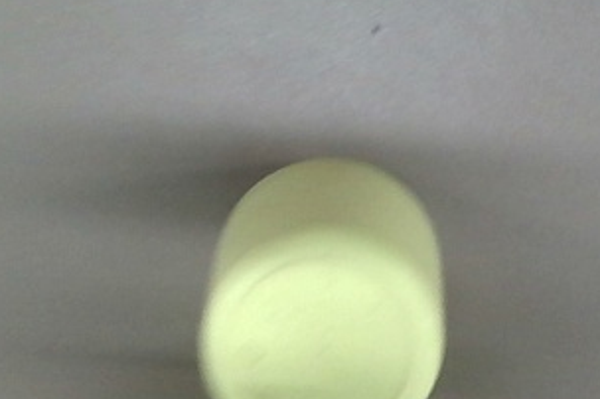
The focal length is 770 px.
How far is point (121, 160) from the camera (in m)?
0.255
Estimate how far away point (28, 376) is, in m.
0.264
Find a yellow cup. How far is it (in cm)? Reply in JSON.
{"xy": [324, 309], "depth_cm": 17.9}
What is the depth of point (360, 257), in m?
0.178
